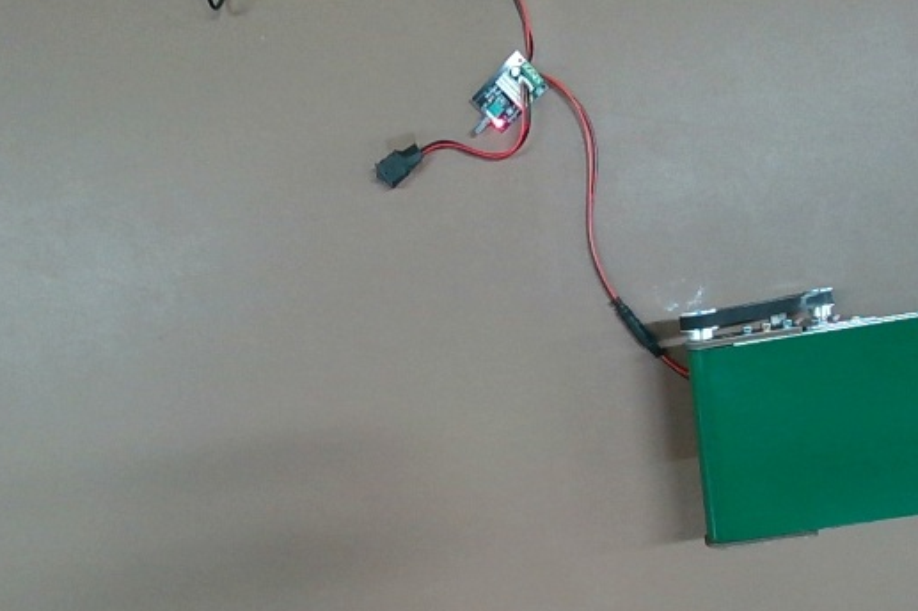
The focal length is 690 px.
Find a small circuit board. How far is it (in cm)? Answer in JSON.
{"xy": [519, 80], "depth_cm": 52.3}
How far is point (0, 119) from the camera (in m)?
0.547
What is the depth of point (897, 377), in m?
0.491
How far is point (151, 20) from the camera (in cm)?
53.2
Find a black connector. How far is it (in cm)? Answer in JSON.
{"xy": [403, 160], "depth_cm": 53.3}
